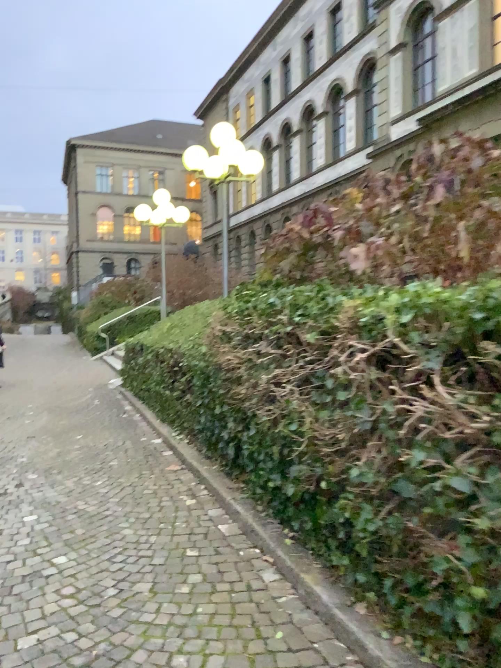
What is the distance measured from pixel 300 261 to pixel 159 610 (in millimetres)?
2717

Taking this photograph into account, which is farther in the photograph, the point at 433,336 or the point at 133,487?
the point at 133,487

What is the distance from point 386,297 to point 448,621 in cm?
136

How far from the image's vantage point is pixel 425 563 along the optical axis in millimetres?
2129

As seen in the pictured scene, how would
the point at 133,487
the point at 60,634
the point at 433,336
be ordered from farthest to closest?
the point at 133,487 → the point at 60,634 → the point at 433,336

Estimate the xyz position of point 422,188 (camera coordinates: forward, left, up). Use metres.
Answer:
(3.55, -1.11, 0.89)

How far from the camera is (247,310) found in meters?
4.20

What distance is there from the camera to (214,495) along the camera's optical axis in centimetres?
421

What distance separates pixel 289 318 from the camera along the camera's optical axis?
3.62 meters

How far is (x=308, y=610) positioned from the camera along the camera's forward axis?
265 centimetres

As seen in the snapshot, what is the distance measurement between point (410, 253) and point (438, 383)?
1.56 meters

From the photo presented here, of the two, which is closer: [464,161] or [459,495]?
[459,495]

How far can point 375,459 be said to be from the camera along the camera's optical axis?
98.0 inches

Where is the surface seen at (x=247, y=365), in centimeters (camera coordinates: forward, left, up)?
(411, 1, -29)

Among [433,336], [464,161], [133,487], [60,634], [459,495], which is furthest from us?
[133,487]

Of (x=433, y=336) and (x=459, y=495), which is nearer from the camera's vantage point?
(x=459, y=495)

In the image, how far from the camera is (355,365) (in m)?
2.61

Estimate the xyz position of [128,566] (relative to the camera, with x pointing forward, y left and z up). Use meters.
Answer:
(3.13, 0.69, -1.36)

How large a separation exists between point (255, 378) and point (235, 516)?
960 millimetres

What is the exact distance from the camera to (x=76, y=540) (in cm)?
352

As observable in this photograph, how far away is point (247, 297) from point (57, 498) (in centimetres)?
216

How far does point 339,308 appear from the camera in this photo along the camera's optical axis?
9.88 feet

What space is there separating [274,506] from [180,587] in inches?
33.8
